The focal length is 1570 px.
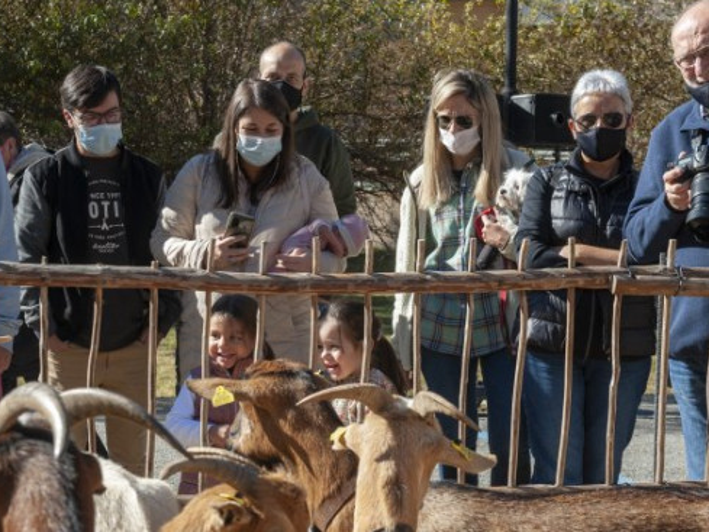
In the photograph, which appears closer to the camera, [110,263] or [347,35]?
[110,263]

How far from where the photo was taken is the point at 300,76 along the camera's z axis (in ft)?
26.6

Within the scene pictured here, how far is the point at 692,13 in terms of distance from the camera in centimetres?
626

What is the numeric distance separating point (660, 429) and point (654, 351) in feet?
1.46

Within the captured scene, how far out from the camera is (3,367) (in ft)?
20.1

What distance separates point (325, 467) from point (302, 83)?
3.40m

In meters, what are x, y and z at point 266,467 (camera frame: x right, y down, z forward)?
(-0.29, 0.67, 5.19)

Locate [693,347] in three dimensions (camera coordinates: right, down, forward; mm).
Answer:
(1337, 320, 6207)

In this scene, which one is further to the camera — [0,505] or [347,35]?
[347,35]

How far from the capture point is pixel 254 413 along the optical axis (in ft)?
17.1

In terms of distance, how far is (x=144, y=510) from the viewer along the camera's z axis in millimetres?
4939

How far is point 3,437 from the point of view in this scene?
3783 mm

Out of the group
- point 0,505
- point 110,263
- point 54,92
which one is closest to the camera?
point 0,505

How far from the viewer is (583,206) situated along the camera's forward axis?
678 cm

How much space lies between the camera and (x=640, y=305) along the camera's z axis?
6.46 metres

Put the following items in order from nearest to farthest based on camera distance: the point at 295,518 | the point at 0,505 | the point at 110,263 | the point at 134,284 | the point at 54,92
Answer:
1. the point at 0,505
2. the point at 295,518
3. the point at 134,284
4. the point at 110,263
5. the point at 54,92

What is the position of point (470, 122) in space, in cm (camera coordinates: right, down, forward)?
(54, -67, 729)

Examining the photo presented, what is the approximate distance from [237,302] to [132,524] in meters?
1.74

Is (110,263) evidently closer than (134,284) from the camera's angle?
No

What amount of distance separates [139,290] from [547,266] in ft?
5.90

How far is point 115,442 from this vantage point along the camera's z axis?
6855mm

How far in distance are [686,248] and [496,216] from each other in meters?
1.01

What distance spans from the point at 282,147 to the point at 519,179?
109 centimetres
